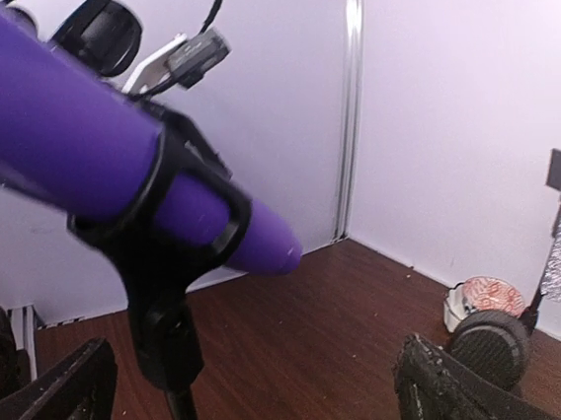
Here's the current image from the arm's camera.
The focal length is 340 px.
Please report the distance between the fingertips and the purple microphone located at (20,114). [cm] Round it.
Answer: 9
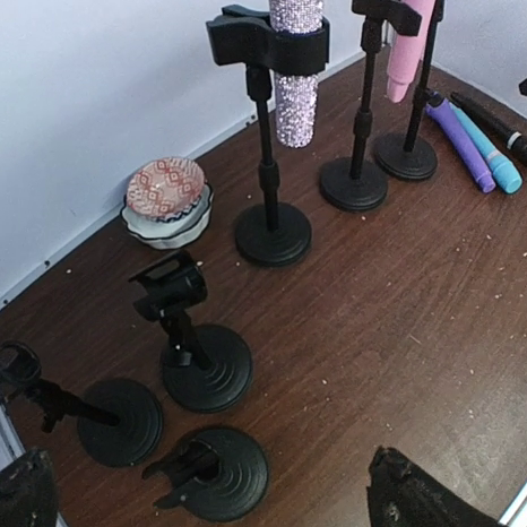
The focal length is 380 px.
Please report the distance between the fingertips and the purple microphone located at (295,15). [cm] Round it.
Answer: 28
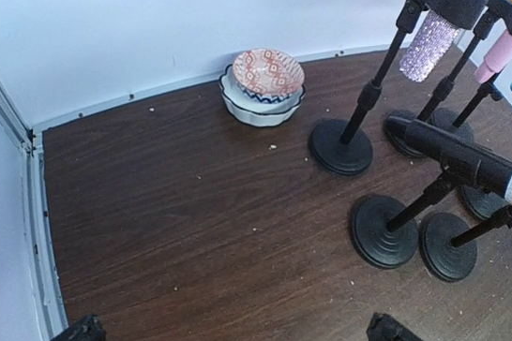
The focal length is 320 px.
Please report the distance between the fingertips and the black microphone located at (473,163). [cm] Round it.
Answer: 27
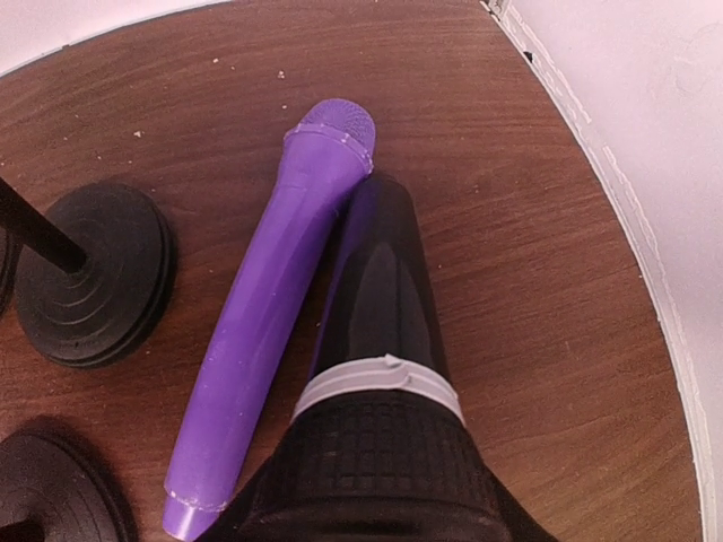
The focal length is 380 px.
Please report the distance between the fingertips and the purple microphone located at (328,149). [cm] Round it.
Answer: 14
